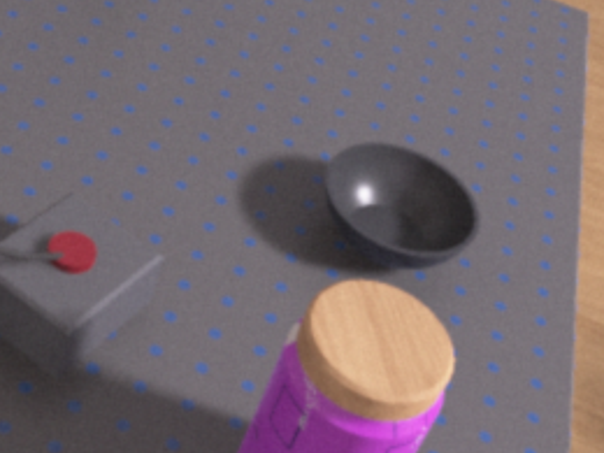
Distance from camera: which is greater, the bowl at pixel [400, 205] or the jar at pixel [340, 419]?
the bowl
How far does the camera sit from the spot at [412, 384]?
17.7 in
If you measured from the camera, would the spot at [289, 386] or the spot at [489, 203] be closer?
the spot at [289, 386]
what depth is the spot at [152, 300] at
23.3 in
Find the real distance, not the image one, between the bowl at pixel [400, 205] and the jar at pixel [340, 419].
10.1 in
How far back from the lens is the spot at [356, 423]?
17.7 in
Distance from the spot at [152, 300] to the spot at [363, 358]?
6.7 in
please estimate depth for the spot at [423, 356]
18.1 in
